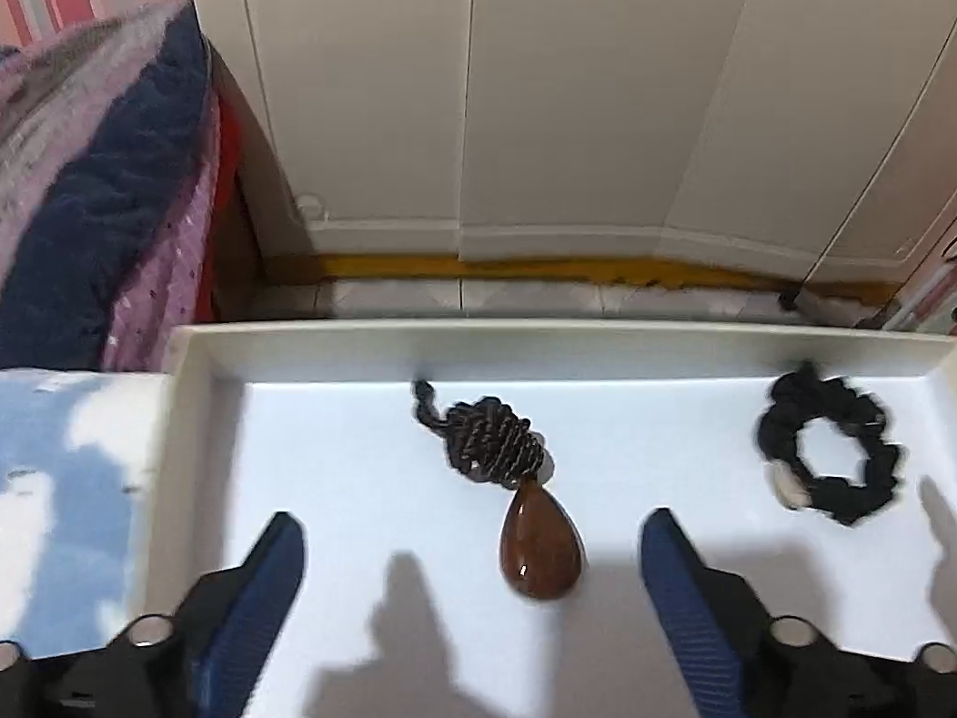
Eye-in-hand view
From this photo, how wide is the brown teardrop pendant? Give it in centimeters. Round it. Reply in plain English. A gripper closing on the brown teardrop pendant needs an opening of about 2 centimetres.
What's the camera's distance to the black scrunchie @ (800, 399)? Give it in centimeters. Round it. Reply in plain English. The camera sees the black scrunchie @ (800, 399) at a depth of 18 centimetres.
